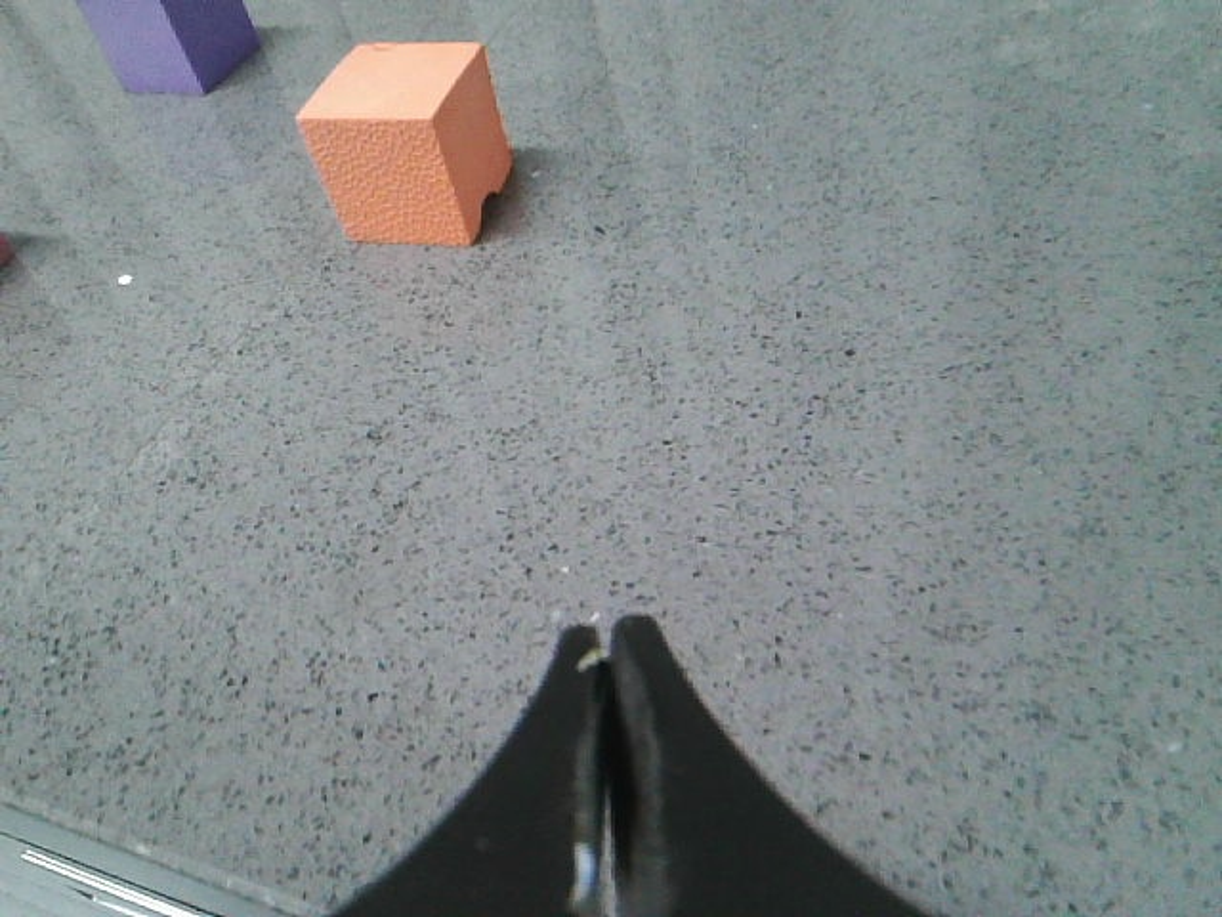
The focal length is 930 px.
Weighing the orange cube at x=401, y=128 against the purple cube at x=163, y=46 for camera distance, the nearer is the orange cube.
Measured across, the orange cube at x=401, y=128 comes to 8.4 centimetres.
